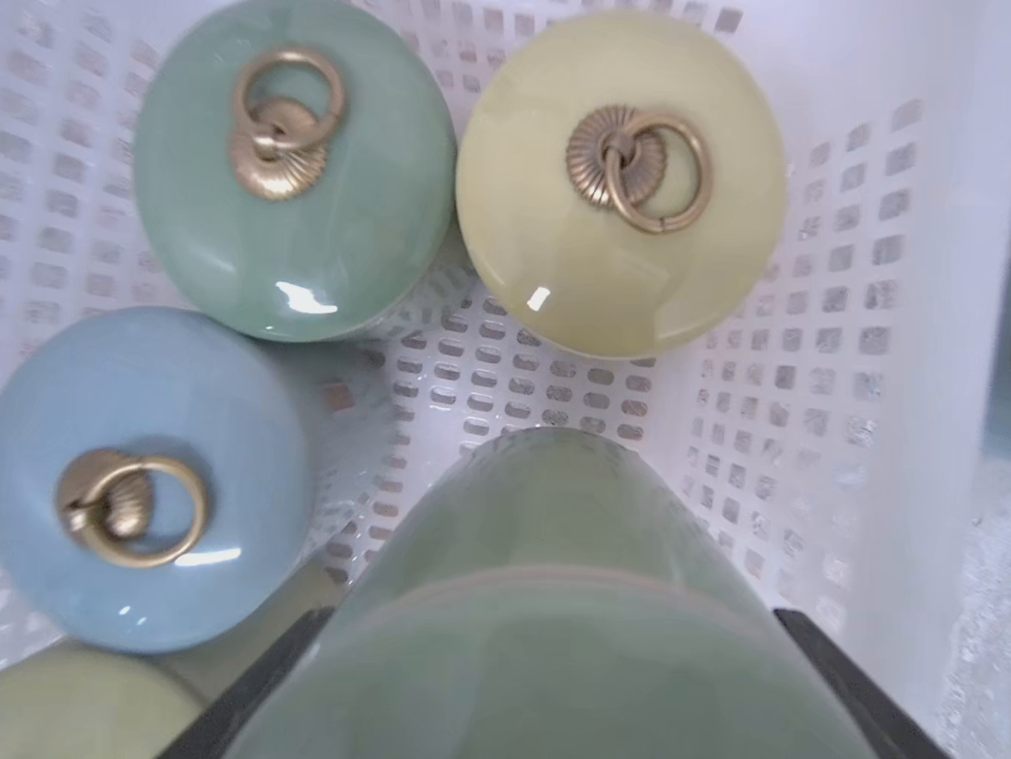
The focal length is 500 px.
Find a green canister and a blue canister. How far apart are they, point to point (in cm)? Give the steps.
Green canister: pixel (295, 140), depth ≈ 11.6 cm
Blue canister: pixel (165, 432), depth ≈ 11.9 cm
Offset in the image plane ≈ 7.1 cm
Depth offset = 11.9 − 11.6 = 0.3 cm
Straight-line distance = √(offset in the image plane² + depth offset²) = √(7.1² + 0.3²) = 7.1 cm
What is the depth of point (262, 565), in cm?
12.4
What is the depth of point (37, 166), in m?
0.149
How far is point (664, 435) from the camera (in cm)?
20.7
